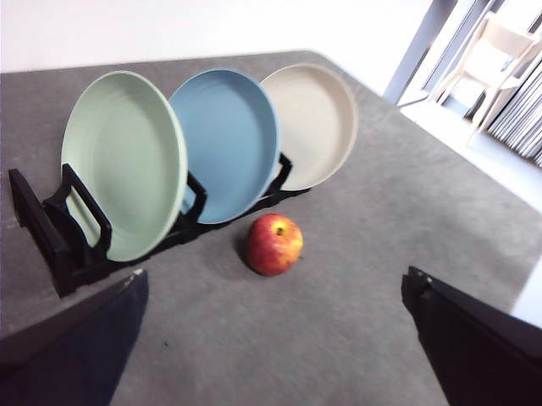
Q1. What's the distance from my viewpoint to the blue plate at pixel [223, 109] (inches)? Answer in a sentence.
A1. In camera coordinates, the blue plate at pixel [223, 109] has a depth of 20.1 in.

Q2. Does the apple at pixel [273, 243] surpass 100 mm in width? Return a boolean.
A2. false

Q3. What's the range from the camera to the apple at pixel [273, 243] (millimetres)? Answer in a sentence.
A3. Seen from the camera, the apple at pixel [273, 243] lies at a depth of 463 mm.

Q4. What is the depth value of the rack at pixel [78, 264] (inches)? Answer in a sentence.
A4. The rack at pixel [78, 264] has a depth from the camera of 16.4 in.

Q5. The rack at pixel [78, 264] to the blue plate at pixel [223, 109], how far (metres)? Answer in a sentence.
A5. As the crow flies, the rack at pixel [78, 264] to the blue plate at pixel [223, 109] is 0.256 m.

